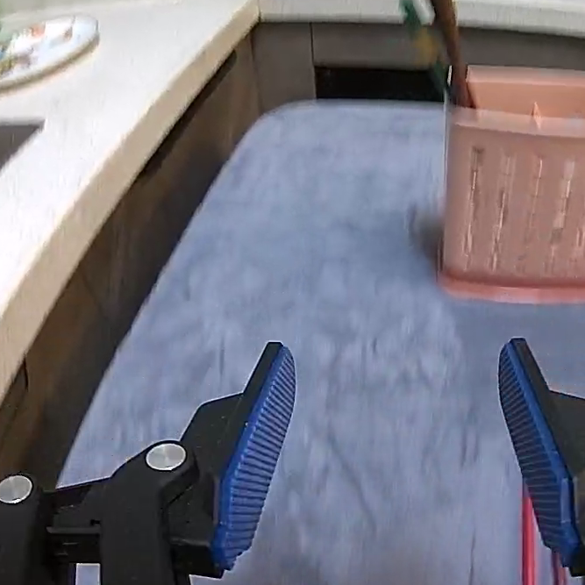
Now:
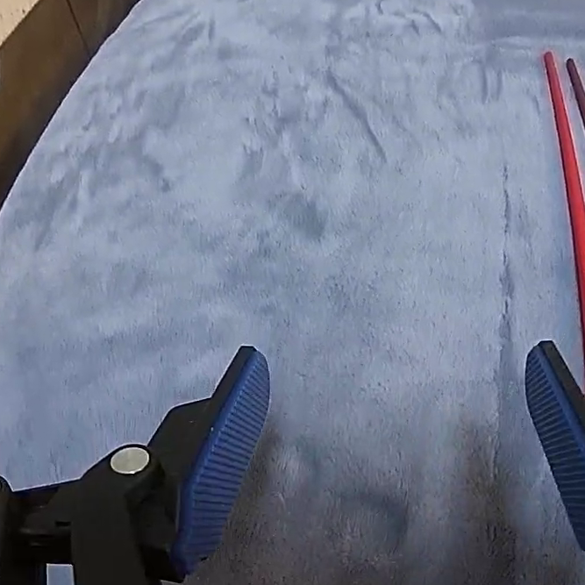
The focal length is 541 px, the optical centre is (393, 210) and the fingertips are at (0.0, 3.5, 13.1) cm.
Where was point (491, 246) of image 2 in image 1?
out of view
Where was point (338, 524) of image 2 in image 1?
out of view
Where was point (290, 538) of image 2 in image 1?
out of view
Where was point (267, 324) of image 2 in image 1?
out of view
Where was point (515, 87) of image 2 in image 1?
[490, 450]
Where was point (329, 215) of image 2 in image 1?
[330, 581]
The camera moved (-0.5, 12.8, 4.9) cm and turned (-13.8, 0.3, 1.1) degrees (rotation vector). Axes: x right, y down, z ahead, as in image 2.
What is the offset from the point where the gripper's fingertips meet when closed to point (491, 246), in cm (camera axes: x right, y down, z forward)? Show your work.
Match in image 1: out of view, so can't triangulate
Estimated depth ≈ 20.9 cm
Right of the camera = (x − centre x) × depth / focal length = (491 − 393) × 20.9 / 541 = 3.8 cm
Down from the camera = (y − centre y) × depth / focal length = (246 − 210) × 20.9 / 541 = 1.4 cm
From the fingertips = (right, down, depth) − fingertips = (3.8, 1.4, 20.9) − (0.0, 3.5, 13.1) = (3.8, -2.1, 7.8) cm
Between the fingers? no
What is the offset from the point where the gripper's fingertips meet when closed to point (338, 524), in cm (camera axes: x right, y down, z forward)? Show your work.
Match in image 1: out of view, so can't triangulate
Estimated depth ≈ 14.7 cm
Right of the camera ≈ -1.7 cm
Down from the camera ≈ 9.8 cm
From the fingertips = (right, down, depth) − fingertips = (-1.7, 9.8, 14.7) − (0.0, 3.5, 13.1) = (-1.7, 6.3, 1.6) cm
Between the fingers? no
